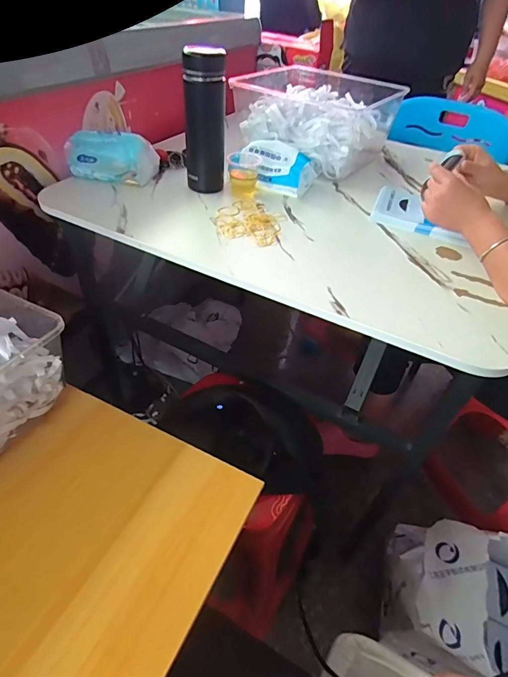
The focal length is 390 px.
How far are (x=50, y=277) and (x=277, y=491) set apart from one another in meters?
0.65

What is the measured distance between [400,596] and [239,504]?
515 millimetres

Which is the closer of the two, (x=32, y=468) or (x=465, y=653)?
(x=32, y=468)

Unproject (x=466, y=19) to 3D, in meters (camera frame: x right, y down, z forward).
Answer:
(0.725, -1.089, 1.333)

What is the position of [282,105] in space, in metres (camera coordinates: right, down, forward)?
(0.062, -0.501, 0.840)

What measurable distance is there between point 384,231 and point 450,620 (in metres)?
0.71

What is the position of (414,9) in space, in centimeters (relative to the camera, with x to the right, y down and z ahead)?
(51.1, -104.6, 124.4)

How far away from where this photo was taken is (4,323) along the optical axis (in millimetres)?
538

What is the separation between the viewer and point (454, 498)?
3.442ft

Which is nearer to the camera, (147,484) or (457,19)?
(147,484)

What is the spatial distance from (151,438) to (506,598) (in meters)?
0.91

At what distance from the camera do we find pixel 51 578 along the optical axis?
0.42 m

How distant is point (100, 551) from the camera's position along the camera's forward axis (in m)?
0.44

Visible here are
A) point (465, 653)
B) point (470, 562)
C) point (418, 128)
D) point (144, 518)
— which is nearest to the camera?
point (144, 518)

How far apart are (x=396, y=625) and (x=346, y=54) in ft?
5.77

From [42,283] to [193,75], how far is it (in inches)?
20.20

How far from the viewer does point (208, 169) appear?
720 mm

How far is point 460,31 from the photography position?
1.34 meters

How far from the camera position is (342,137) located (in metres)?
0.81

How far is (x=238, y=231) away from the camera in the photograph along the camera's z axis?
2.115 feet

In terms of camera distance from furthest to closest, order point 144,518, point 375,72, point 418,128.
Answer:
point 375,72 > point 418,128 > point 144,518

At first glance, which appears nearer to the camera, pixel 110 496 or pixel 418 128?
pixel 110 496

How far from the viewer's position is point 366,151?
2.992 feet
